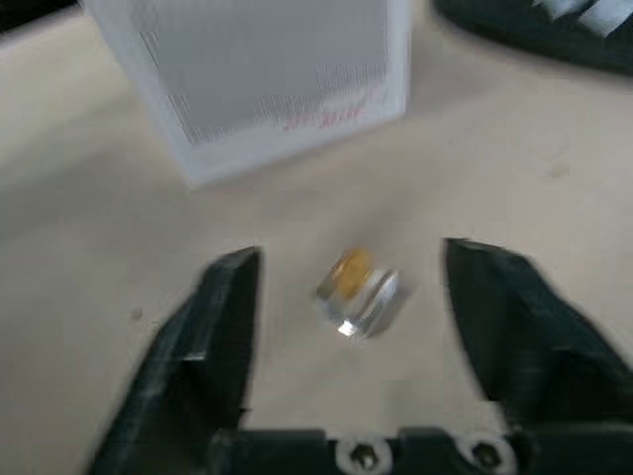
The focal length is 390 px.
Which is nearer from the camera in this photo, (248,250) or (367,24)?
(248,250)

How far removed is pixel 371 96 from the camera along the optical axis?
0.822ft

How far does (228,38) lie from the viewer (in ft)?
0.658

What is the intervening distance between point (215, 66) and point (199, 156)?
0.186 feet

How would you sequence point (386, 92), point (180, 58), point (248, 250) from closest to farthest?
1. point (248, 250)
2. point (180, 58)
3. point (386, 92)

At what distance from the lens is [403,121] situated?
0.288m

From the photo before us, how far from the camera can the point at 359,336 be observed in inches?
6.87

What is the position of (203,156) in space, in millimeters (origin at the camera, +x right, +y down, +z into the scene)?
(-67, -50, 244)

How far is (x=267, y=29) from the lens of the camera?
20.3 centimetres

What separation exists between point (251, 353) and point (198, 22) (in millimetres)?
175

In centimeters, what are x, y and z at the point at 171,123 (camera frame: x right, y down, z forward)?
(-8.0, -6.5, 22.4)

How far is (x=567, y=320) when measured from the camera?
6.6 centimetres

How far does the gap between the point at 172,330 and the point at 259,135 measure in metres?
0.195

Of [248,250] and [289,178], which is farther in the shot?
[289,178]

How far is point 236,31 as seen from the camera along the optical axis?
199mm

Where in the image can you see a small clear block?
(366,302)

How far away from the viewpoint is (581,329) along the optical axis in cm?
6.5
